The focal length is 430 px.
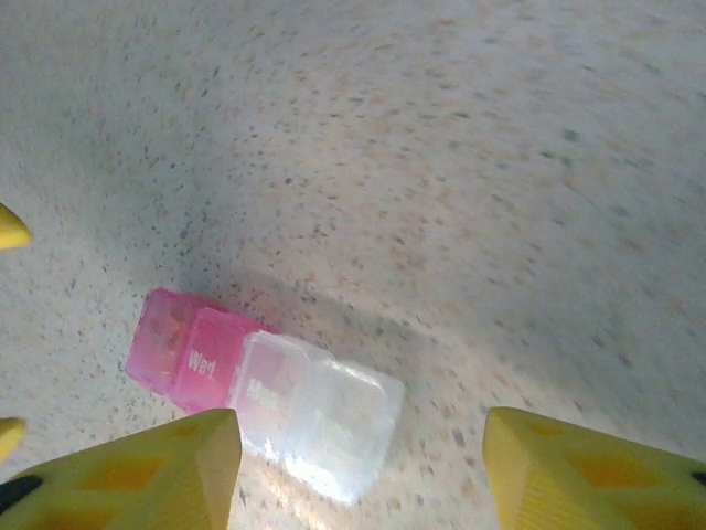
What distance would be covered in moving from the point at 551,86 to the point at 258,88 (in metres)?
0.128

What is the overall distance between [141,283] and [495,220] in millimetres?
173

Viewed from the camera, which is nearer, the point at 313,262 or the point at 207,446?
the point at 207,446

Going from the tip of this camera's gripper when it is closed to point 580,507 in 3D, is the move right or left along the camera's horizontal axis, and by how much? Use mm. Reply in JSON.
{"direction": "right", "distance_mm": 28}

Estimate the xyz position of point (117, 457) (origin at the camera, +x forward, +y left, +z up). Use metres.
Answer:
(0.070, 0.039, -0.031)

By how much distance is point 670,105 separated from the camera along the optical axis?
129mm

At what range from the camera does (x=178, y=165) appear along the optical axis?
0.719 ft

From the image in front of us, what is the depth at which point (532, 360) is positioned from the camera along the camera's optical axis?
0.135 m

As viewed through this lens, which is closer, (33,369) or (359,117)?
(359,117)

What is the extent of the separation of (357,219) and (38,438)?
218 mm

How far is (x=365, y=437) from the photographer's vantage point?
0.459ft

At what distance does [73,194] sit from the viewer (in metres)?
0.255

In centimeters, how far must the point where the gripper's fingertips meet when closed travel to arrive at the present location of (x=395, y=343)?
6.4

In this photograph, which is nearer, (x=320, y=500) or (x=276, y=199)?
(x=320, y=500)

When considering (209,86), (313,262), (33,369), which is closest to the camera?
(313,262)

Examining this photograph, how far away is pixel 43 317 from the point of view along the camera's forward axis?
24.9 cm

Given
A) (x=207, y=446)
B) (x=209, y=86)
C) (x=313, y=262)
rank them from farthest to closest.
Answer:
(x=209, y=86), (x=313, y=262), (x=207, y=446)

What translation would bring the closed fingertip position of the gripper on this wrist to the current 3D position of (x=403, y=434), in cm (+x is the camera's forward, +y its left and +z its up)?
(5.6, -1.5, -2.2)

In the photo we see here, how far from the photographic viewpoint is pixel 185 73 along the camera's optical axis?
0.746 ft

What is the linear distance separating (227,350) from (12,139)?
0.264m

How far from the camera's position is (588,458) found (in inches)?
2.74

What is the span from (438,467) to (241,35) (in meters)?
0.213

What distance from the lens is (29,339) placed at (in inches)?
9.93

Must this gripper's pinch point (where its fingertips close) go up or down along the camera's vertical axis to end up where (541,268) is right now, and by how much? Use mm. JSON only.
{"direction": "up", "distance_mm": 35}

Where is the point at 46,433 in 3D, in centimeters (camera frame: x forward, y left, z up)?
(23.2, 16.7, -8.9)

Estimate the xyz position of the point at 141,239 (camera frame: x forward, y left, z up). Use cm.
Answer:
(22.3, 11.0, 1.6)

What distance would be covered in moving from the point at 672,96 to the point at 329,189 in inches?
4.67
